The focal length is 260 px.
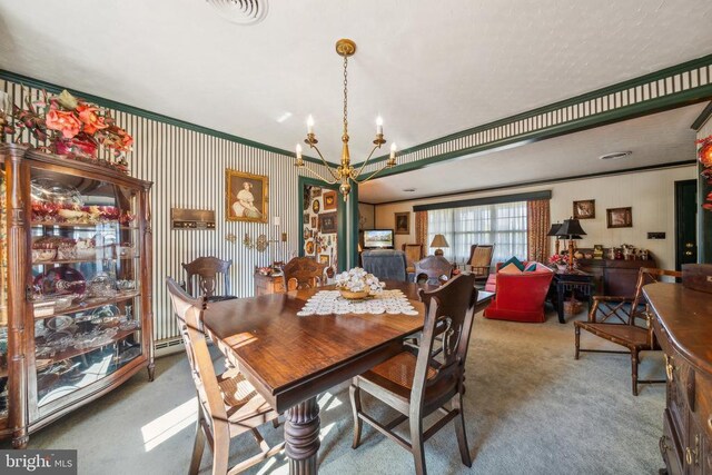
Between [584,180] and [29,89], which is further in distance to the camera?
[584,180]

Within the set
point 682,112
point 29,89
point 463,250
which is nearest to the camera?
point 29,89

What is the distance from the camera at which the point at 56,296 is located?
167 cm

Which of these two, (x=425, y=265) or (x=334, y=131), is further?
(x=334, y=131)

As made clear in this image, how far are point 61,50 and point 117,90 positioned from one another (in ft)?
1.50

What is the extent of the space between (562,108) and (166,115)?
154 inches

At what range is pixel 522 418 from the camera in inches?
66.4

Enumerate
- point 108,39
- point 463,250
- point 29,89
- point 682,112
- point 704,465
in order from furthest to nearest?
point 463,250 > point 682,112 > point 29,89 > point 108,39 > point 704,465

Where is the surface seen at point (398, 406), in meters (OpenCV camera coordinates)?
(0.20, 0.81, 1.23)

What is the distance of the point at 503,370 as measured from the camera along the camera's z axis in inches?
90.6

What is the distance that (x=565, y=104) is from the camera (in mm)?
2379

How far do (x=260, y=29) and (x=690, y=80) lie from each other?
3011 millimetres

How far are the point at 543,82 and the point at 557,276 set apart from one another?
2775 millimetres

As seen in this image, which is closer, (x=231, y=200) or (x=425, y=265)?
(x=425, y=265)

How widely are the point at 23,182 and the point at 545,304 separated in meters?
6.23

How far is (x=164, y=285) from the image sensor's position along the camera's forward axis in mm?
2707

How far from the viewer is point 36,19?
1515 millimetres

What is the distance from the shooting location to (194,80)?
2.08 metres

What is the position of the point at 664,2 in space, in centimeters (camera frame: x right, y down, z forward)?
(165, -126, 138)

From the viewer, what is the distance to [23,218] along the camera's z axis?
4.70ft

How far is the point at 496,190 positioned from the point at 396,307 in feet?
18.7

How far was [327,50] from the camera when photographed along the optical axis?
174 centimetres

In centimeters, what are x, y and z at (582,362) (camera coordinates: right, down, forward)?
(215, 118, 244)
